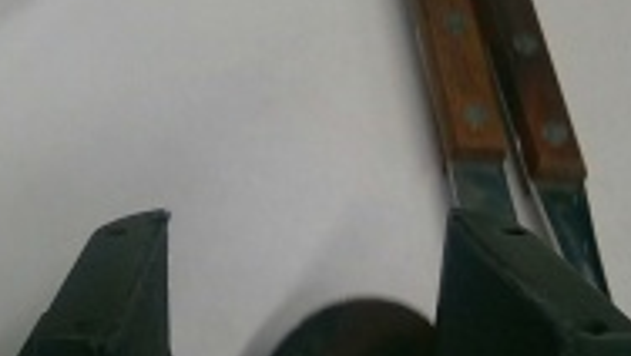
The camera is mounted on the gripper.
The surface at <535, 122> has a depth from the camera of 16.9 centimetres.
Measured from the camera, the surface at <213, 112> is 16.5 centimetres away.
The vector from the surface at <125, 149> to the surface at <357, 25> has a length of 7.0 centimetres.
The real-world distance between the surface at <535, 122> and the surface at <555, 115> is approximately 0.6 centimetres.
